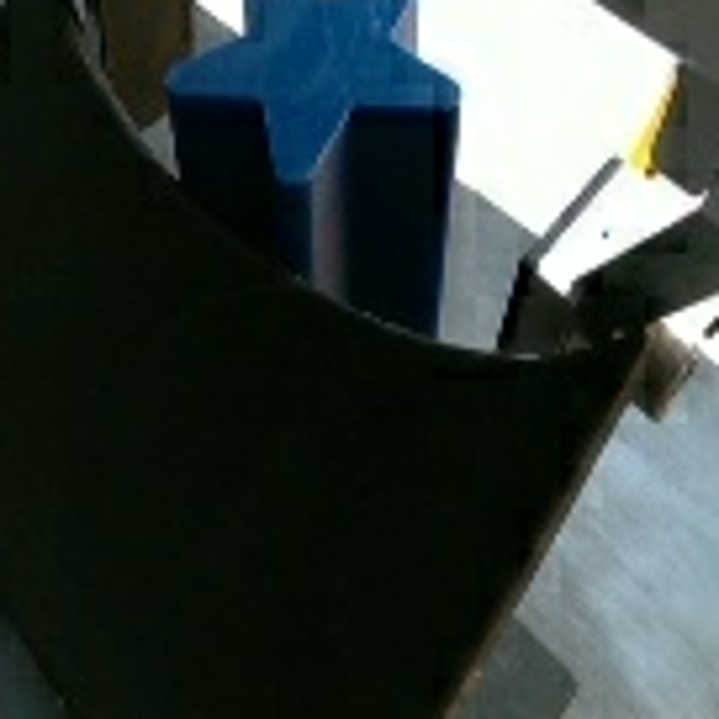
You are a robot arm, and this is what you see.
> What distance is the point at 536,309 from the camera at? Tell me briefly.
About 4.5 in.
> Compared to the point at 229,219, how much farther from the lens is the point at 584,129? Tell me briefly.
Looks like 18.5 in.
> Tell me the distance from the viewpoint to the point at 272,383. Answer in a sentence.
The camera is 4.4 in from the point at 272,383.
